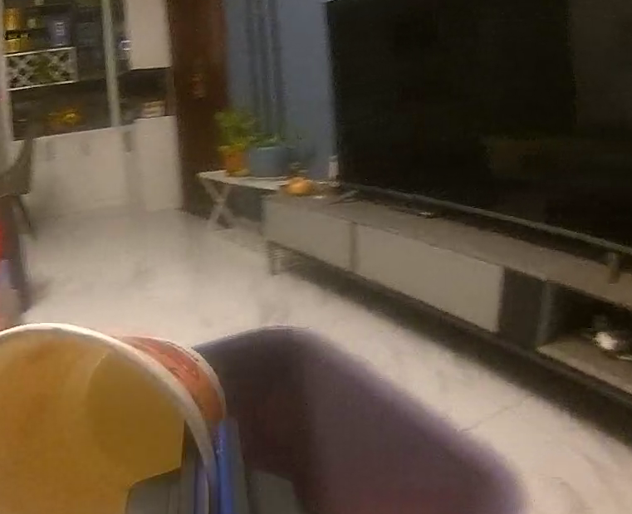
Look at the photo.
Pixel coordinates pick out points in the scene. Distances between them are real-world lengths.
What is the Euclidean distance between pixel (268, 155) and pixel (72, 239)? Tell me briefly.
Somewhere around 1.71 metres.
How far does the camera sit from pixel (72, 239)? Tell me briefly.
Roughly 3.31 metres from the viewpoint.
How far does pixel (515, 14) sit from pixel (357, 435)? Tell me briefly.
roughly 1.45 metres
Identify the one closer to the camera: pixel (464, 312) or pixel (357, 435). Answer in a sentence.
Pixel (357, 435) is nearer the lens.
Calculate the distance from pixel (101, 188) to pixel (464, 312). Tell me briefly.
About 3.88 metres, straight-line.
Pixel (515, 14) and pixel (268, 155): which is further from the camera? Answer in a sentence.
Pixel (268, 155) is more distant.
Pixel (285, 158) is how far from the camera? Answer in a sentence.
Pixel (285, 158) sits about 2.53 metres away.
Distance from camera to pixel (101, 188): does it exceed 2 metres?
Yep.
